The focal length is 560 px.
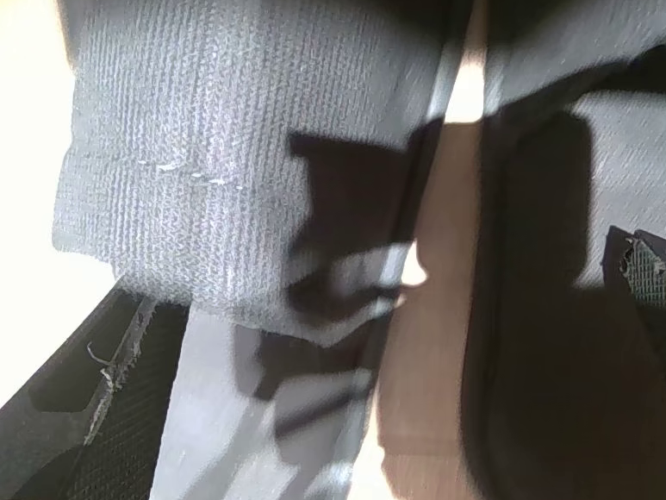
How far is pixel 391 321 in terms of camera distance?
16.2cm

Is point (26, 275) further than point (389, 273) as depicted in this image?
Yes

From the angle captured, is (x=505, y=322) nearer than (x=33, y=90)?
Yes

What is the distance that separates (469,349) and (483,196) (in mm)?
45

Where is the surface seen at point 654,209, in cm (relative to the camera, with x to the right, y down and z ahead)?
(8.1, -1.0, 13.4)

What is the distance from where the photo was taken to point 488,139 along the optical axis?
0.14 meters

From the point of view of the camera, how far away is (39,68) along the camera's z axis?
17.5cm

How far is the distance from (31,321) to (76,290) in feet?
0.07

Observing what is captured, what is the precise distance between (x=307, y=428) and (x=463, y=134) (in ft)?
0.31

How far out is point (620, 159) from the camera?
0.14 meters

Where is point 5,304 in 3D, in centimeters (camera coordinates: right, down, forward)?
(-11.4, 1.9, 20.2)

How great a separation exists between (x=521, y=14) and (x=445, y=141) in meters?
0.04

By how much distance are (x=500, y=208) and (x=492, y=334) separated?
0.04 meters

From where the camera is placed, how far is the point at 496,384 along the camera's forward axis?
160mm

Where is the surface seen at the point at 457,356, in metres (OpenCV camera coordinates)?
(0.037, 0.032, 0.164)

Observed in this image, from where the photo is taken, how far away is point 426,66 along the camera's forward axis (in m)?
0.13

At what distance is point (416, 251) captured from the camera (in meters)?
0.16

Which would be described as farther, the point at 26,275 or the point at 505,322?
the point at 26,275

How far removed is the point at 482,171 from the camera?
0.15m

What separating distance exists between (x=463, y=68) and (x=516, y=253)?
51 millimetres

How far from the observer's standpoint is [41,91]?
17.7 cm
